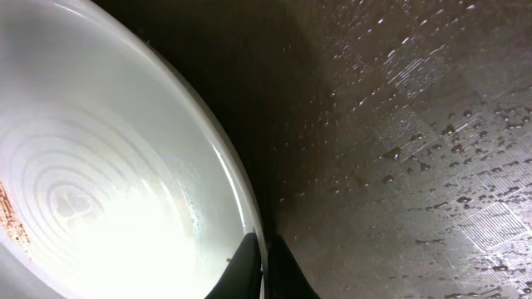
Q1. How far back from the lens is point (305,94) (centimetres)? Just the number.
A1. 7.9

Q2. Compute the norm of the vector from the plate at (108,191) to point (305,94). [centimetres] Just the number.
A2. 9.1

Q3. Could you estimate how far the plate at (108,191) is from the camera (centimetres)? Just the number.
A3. 11.3

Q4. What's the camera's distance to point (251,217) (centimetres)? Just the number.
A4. 9.7

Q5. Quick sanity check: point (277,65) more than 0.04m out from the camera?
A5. yes

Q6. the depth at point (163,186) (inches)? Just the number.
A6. 4.2

